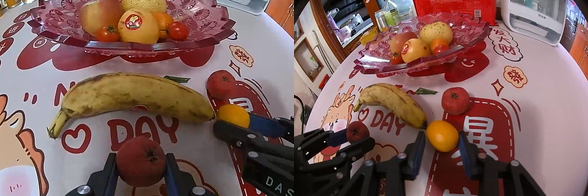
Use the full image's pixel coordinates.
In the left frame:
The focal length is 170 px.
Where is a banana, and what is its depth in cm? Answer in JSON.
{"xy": [137, 98], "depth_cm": 14.8}
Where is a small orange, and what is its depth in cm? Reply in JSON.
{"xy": [233, 115], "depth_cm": 14.7}
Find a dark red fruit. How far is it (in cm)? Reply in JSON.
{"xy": [141, 161], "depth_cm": 10.0}
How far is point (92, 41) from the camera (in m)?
0.124
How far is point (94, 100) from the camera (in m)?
0.144
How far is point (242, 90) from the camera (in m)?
0.202
